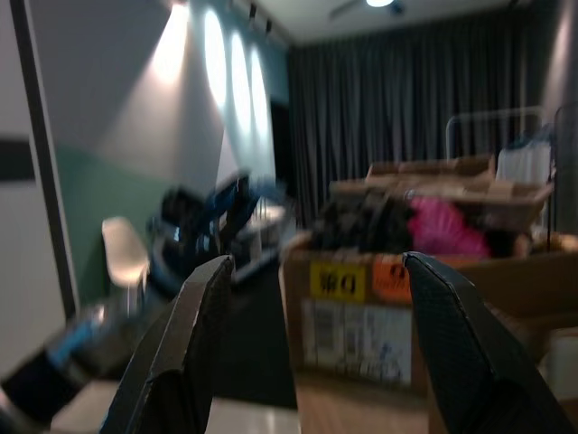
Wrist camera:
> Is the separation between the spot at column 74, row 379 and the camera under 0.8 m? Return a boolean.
True
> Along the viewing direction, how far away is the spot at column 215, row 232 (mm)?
Depth: 345 mm.
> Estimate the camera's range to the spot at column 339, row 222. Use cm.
Its depth is about 55.4 cm.
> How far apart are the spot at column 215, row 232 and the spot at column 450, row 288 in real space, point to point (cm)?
Looks like 28.3 cm.
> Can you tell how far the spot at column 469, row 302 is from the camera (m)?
It's about 0.079 m away.
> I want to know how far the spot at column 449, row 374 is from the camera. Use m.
The camera is 0.079 m from the spot at column 449, row 374.
